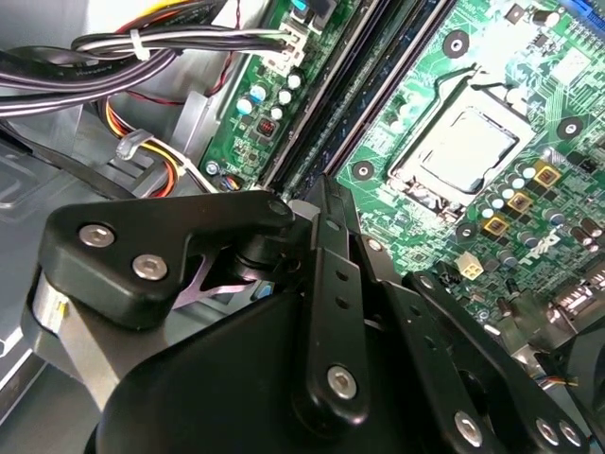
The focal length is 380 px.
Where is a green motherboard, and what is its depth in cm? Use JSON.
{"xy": [252, 130], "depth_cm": 20.1}
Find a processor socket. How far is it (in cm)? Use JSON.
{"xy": [471, 134], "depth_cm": 18.9}
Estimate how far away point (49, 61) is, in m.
0.127
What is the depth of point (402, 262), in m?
0.241
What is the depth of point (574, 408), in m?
0.206
